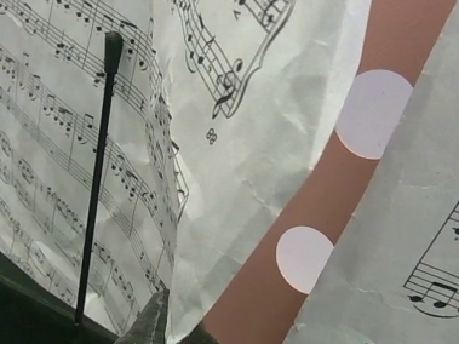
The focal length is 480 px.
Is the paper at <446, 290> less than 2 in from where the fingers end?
No.
